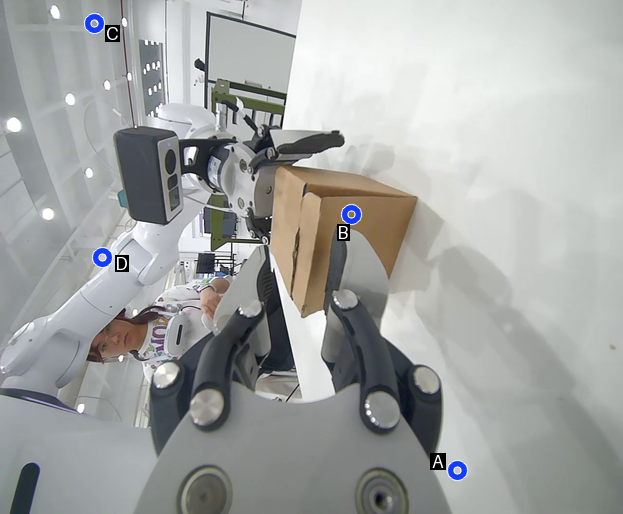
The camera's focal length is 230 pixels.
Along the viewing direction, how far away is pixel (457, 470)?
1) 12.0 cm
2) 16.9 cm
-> 1)
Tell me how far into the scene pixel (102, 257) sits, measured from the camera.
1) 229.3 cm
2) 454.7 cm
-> 2)
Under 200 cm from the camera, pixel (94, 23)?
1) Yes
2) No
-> 2)
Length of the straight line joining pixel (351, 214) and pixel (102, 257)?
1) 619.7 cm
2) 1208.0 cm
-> 1)
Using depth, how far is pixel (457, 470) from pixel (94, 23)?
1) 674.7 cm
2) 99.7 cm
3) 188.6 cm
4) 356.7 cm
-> 1)
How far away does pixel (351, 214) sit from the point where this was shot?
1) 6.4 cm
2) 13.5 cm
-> 2)
